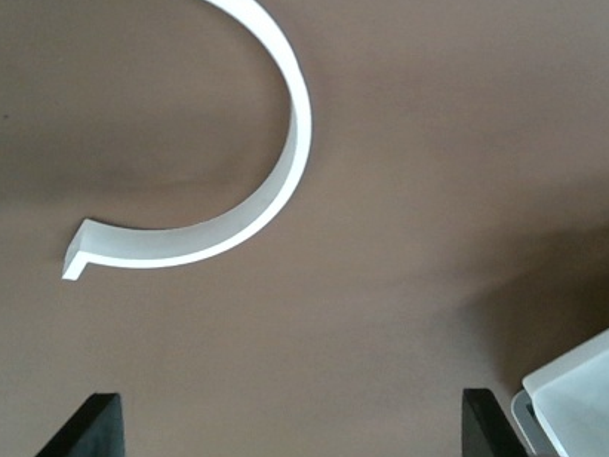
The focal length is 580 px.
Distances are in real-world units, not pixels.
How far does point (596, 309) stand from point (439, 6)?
28.6 centimetres

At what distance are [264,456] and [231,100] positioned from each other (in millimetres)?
309

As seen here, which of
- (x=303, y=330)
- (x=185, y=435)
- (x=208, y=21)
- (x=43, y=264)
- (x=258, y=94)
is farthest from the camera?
(x=185, y=435)

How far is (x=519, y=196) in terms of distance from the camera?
36.3 cm

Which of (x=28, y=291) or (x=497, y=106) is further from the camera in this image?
(x=28, y=291)

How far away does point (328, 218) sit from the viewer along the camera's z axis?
34.9cm

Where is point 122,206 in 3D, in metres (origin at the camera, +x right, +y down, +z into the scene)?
(-0.101, -0.012, 0.323)

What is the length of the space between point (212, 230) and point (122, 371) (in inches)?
5.32

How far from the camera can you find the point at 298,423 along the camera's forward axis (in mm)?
461

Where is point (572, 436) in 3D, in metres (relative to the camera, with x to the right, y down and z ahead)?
(0.206, 0.160, 0.442)

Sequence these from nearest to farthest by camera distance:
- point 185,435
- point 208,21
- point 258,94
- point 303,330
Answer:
point 208,21 → point 258,94 → point 303,330 → point 185,435

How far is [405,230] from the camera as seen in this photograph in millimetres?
364

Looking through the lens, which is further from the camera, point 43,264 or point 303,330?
point 303,330

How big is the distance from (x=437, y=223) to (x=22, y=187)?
0.241 metres

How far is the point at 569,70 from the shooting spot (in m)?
0.315

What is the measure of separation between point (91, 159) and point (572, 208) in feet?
0.990

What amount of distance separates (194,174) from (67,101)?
2.90 inches

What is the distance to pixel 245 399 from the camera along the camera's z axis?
1.424 ft

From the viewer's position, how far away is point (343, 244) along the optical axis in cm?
36.3

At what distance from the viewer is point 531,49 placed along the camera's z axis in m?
0.304

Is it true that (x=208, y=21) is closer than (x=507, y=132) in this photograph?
Yes

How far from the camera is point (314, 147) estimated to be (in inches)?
12.56

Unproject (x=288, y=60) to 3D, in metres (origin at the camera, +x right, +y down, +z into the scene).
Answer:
(-0.008, -0.081, 0.273)
